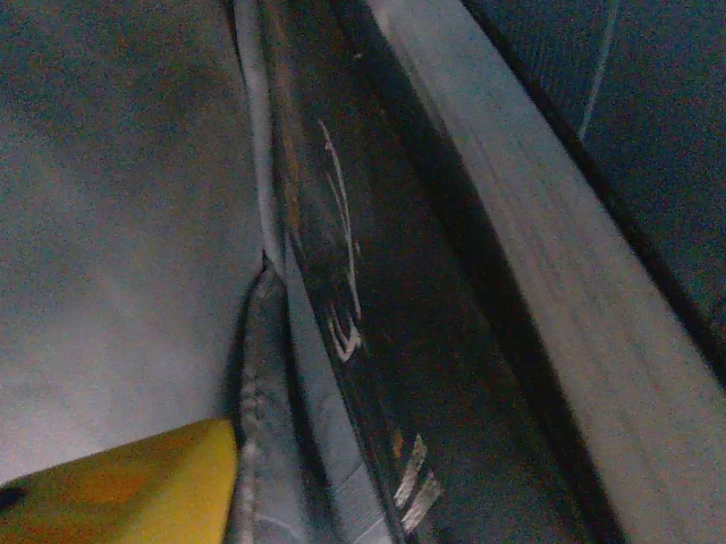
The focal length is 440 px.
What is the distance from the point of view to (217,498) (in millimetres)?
84

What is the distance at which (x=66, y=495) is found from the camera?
2.52 inches

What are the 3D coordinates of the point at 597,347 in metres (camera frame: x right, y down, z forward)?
(0.028, 0.009, 0.053)

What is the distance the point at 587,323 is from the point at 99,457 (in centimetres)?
7.9

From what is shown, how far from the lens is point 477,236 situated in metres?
0.064

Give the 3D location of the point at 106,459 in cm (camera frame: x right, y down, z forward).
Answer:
(-4.3, 3.2, 7.3)

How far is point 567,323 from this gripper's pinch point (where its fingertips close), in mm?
54

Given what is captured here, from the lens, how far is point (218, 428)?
8.6cm

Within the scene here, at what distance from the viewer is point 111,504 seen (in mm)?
62

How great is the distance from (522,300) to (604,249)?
0.040 feet

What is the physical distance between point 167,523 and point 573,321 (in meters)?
0.064

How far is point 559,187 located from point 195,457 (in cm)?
7.2

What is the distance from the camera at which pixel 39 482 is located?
0.067 m

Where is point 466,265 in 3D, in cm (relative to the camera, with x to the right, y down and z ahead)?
(1.5, -0.1, 6.6)

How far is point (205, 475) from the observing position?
79 mm

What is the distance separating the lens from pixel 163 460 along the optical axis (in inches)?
2.85

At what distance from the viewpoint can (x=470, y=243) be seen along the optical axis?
0.065 metres
